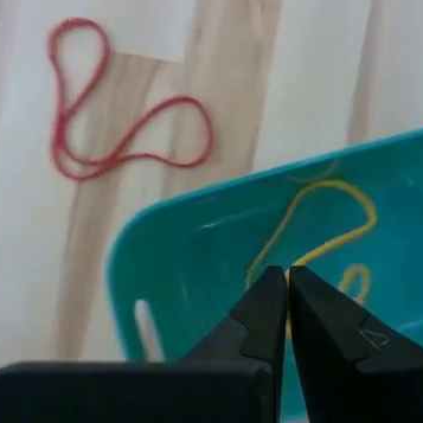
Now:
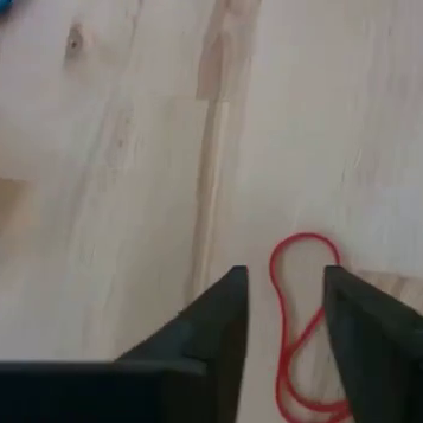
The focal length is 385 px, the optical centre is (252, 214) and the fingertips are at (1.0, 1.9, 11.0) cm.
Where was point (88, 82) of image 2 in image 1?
out of view
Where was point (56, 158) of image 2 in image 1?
out of view
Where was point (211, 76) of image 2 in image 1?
out of view
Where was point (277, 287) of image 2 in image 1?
[55, 63]
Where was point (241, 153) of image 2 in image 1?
out of view
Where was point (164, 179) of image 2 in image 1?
out of view
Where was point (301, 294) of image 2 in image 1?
[76, 71]
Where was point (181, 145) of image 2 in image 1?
out of view
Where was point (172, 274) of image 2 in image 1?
out of view
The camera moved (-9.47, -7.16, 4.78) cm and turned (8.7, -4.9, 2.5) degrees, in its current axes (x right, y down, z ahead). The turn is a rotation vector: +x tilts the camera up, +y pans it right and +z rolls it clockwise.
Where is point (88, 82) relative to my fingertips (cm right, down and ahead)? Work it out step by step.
In image 1: out of view, so can't triangulate
Depth ≈ 17.5 cm
Right of the camera = (x − centre x) × depth / focal length = (88 − 252) × 17.5 / 385 = -7.5 cm
Down from the camera = (y − centre y) × depth / focal length = (82 − 214) × 17.5 / 385 = -6.0 cm
From the fingertips = (right, down, depth) − fingertips = (-7.5, -6.0, 17.5) − (1.0, 1.9, 11.0) = (-8.5, -7.9, 6.5) cm
Would closing now pinch that exact spot? no
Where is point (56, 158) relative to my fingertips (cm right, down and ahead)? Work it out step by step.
In image 1: out of view, so can't triangulate
Depth ≈ 17.3 cm
Right of the camera = (x − centre x) × depth / focal length = (56 − 252) × 17.3 / 385 = -8.8 cm
Down from the camera = (y − centre y) × depth / focal length = (158 − 214) × 17.3 / 385 = -2.5 cm
From the fingertips = (right, down, depth) − fingertips = (-8.8, -2.5, 17.3) − (1.0, 1.9, 11.0) = (-9.8, -4.4, 6.3) cm
Would closing now pinch that exact spot? no
